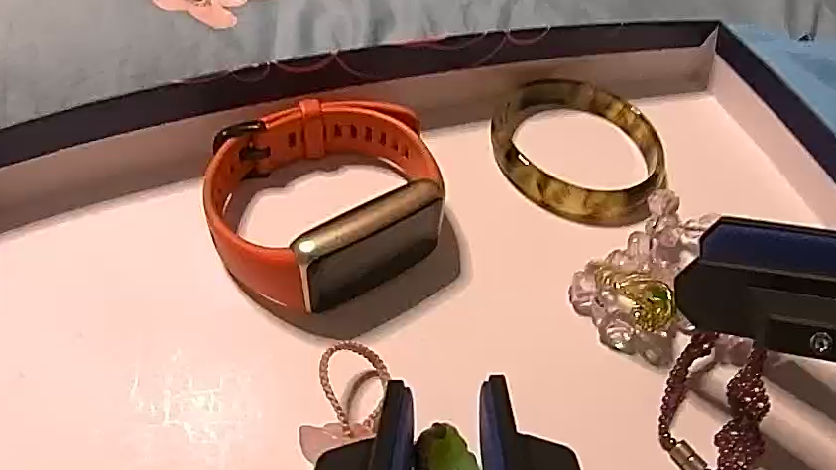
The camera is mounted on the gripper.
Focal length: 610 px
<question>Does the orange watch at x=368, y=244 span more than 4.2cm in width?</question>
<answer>yes</answer>
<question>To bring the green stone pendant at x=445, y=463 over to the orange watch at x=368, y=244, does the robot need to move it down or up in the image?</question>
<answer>up</answer>
